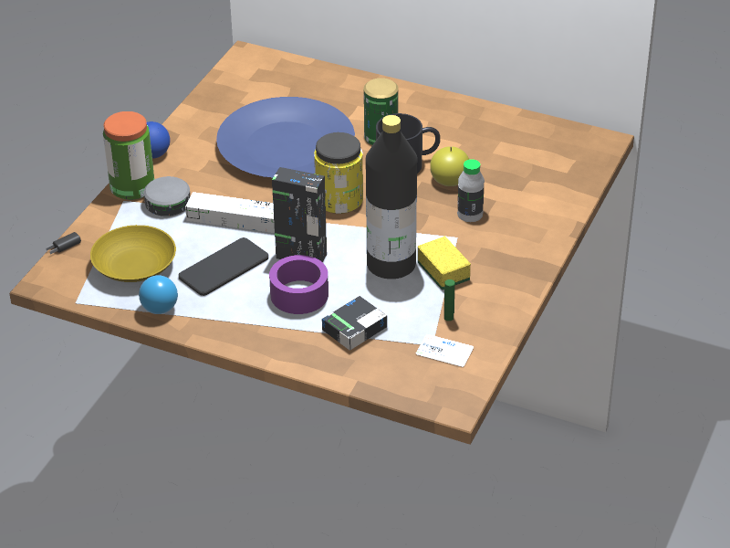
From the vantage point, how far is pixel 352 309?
299.2 cm

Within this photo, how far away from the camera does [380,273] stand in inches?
121.70

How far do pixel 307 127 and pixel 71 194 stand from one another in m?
1.36

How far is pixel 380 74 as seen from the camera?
358.4 centimetres

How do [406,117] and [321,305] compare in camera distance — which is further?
[406,117]

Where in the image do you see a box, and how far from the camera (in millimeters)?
(354, 322), 2965 millimeters

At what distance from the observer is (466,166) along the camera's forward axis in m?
3.15

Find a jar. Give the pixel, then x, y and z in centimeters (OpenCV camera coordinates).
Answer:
[340, 171], at (-4.4, -18.6, 316.7)

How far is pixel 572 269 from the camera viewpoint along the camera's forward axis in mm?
3690

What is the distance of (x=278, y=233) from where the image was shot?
309.7 centimetres

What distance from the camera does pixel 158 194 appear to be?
3.23 meters

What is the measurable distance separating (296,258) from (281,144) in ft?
1.32

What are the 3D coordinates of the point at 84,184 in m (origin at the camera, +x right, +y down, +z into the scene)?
(-0.746, -0.236, 4.657)

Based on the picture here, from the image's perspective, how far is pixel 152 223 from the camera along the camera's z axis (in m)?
3.22

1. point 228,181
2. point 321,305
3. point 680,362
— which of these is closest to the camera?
point 321,305

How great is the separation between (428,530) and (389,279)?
2.738ft

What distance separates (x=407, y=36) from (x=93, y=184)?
1434mm

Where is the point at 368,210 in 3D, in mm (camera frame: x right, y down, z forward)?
(6, -110, 3027)

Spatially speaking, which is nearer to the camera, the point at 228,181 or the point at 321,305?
the point at 321,305
